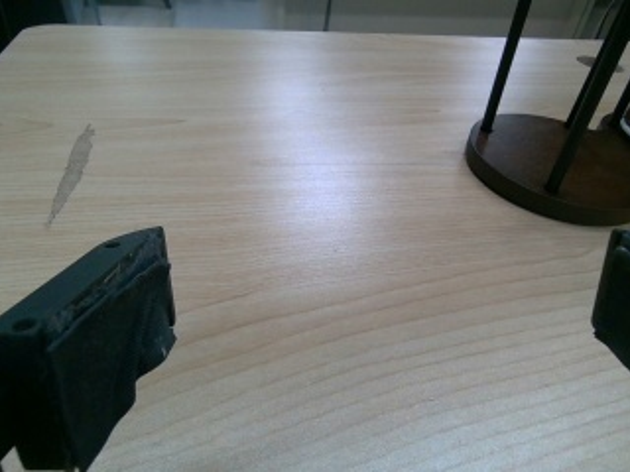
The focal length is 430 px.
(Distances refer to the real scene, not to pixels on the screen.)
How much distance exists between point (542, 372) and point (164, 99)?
0.269 meters

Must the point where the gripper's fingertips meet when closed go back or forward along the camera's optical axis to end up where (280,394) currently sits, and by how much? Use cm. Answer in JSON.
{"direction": "forward", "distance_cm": 2.1}

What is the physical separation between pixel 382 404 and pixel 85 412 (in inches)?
3.67

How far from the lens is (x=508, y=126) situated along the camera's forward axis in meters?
0.266

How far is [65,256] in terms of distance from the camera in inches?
6.82

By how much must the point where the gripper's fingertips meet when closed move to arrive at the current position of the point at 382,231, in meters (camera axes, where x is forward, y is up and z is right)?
(0.085, 0.010, 0.016)

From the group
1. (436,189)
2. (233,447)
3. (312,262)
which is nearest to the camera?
(233,447)

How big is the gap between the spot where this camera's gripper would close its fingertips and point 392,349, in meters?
0.049

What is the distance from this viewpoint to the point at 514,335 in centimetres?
15.5

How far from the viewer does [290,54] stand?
37.9 centimetres

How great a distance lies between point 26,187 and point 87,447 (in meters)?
0.184

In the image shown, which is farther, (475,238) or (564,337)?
(475,238)

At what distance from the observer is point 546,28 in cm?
162.0

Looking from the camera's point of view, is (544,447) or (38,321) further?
(544,447)

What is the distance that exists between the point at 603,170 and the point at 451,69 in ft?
0.626

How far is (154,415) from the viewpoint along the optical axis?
126 millimetres

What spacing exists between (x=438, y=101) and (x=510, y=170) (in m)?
0.118

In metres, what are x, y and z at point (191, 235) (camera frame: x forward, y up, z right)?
(0.187, 0.000, -0.053)

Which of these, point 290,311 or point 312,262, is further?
point 312,262

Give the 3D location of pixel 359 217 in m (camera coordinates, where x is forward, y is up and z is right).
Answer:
(0.204, 0.009, 0.021)

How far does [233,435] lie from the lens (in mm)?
123

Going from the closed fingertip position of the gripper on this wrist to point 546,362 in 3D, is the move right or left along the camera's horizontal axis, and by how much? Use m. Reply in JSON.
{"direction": "right", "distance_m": 0.066}

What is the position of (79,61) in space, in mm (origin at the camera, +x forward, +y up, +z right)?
(327, 130, -175)

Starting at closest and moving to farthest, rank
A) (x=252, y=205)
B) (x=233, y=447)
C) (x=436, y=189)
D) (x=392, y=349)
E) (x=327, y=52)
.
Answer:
(x=233, y=447) < (x=392, y=349) < (x=252, y=205) < (x=436, y=189) < (x=327, y=52)

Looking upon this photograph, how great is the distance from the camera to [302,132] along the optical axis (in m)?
0.266

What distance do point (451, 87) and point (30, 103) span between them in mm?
300

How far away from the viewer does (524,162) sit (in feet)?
0.763
